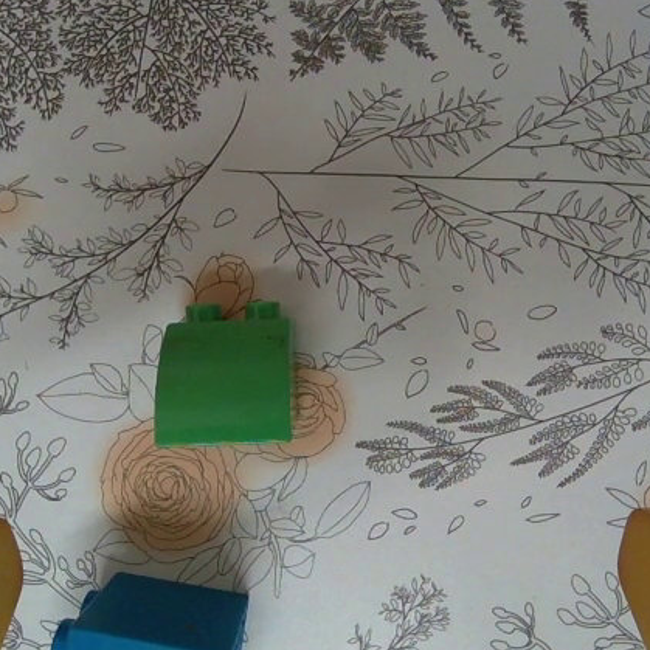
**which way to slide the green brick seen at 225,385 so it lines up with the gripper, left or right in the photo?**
Right.

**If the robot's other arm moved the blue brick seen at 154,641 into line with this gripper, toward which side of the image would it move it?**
Right.

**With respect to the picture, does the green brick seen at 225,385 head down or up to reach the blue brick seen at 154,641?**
Down.

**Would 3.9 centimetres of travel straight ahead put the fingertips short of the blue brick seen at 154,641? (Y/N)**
N.

